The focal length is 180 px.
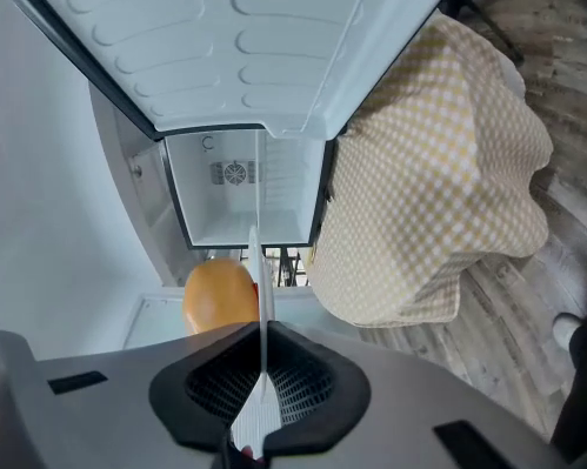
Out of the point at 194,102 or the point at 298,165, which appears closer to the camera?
the point at 194,102

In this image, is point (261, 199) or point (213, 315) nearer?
point (213, 315)

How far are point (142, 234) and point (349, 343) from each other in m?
2.058

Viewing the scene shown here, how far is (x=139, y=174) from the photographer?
217.2 centimetres

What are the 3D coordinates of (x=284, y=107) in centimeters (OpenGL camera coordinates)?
(-1.2, 25.0, -30.7)

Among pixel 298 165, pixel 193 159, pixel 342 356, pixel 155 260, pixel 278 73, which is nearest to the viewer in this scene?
pixel 342 356

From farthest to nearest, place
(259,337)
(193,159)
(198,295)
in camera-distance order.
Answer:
(193,159) → (198,295) → (259,337)

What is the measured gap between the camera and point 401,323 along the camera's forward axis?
0.331 m

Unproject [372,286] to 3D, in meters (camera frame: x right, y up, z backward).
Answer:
(0.166, -0.107, -0.355)

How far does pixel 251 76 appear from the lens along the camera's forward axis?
222mm

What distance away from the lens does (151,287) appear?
1.718 m

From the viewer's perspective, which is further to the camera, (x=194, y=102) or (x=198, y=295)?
(x=194, y=102)

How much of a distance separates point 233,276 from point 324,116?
0.368m

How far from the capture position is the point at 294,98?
28.4 cm

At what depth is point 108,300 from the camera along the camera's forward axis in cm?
142.4

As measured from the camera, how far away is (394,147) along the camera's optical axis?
275 mm

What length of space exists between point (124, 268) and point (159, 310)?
0.752 metres

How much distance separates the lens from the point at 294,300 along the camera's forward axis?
1924mm

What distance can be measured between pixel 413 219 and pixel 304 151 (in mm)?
470

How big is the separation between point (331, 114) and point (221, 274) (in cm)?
36.3

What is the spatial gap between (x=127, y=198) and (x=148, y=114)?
1522 millimetres

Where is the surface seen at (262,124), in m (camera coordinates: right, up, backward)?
(-0.058, 0.228, -0.327)

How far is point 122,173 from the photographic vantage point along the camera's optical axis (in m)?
1.078
